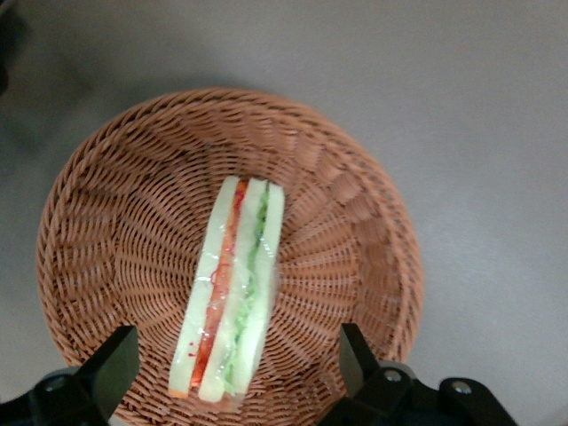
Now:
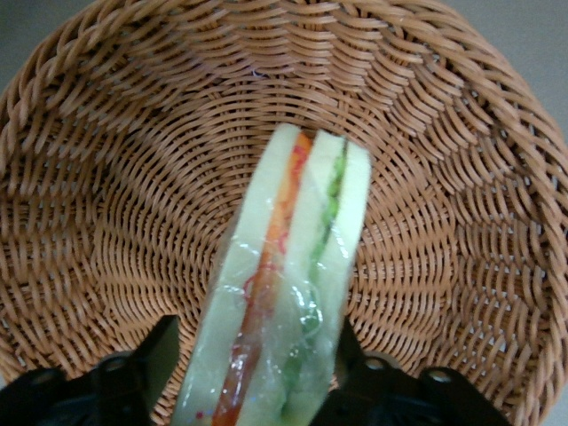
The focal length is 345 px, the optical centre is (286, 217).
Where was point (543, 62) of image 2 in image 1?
[390, 113]
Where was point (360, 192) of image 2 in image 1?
[278, 214]
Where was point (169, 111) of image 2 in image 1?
[155, 175]
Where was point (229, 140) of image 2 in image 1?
[195, 189]
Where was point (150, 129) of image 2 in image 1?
[144, 188]
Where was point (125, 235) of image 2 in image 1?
[135, 260]
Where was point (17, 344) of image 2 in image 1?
[73, 341]
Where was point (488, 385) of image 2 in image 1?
[380, 326]
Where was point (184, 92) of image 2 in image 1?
[163, 162]
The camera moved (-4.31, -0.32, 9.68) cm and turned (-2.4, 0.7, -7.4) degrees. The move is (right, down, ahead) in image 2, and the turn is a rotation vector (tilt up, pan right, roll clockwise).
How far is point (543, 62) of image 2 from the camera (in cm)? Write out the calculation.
Same point in image 1: (390, 113)
Lens distortion: small
With the camera's turn undone = (390, 113) rotated by (2.4, -0.7, 7.4) degrees = (400, 112)
Parallax in x = 400 - 543 = -143 px
Pixels from centre = 400 - 286 = 114 px
Depth = (focal length * move right - pixels from centre * move ahead) / parallax = (345 * (-4.31) - 114 * 9.68) / (-143) = (-1486.95 - 1103.52) / (-143) = -2590.47 / (-143) = 18.1 cm
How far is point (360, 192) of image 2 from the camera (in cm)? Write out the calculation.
Same point in image 1: (278, 214)
Lens distortion: small
With the camera's turn undone = (278, 214) rotated by (2.4, -0.7, 7.4) degrees = (275, 198)
Parallax in x = 275 - 360 = -85 px
Pixels from centre = 275 - 286 = -11 px
Depth = (focal length * move right - pixels from centre * move ahead) / parallax = (345 * (-4.31) - (-11) * 9.68) / (-85) = (-1486.95 - (-106.48)) / (-85) = -1380.47 / (-85) = 16.2 cm
